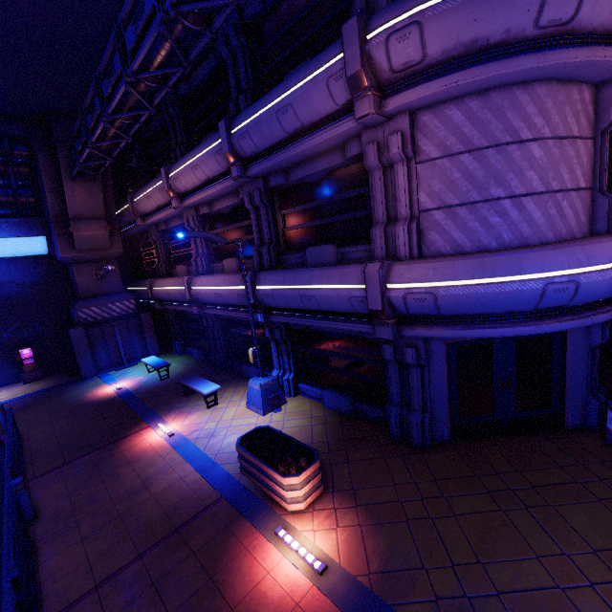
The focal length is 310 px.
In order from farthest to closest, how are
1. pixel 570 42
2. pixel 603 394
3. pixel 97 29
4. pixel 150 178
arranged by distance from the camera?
pixel 150 178, pixel 97 29, pixel 603 394, pixel 570 42

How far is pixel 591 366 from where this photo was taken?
7.36 meters

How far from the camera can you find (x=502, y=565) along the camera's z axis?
4.78m

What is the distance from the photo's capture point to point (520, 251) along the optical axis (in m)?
5.62

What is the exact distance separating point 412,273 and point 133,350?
1732 centimetres

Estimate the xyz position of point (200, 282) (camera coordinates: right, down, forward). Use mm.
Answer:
(-4449, -986, 12883)

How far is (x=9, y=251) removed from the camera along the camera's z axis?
652 inches

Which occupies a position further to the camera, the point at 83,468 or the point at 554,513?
the point at 83,468

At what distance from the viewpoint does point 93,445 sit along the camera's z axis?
32.1 feet

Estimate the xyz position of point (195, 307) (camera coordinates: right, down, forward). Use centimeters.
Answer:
(-499, 6, 1381)

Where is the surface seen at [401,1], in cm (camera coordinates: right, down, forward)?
(166, -530, 532)

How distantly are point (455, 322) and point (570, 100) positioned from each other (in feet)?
15.7

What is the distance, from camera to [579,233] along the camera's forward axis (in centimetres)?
656

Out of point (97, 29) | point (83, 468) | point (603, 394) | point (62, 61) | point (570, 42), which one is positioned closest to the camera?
point (570, 42)

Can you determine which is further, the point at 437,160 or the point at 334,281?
the point at 334,281

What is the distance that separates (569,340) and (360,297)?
16.5ft

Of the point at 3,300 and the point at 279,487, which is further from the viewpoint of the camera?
the point at 3,300

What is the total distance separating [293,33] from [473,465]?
11.9 metres

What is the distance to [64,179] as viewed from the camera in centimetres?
1465

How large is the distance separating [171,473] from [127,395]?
22.7ft

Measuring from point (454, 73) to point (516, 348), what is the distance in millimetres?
6026

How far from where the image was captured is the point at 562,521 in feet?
17.5

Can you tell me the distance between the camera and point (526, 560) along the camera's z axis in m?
4.80
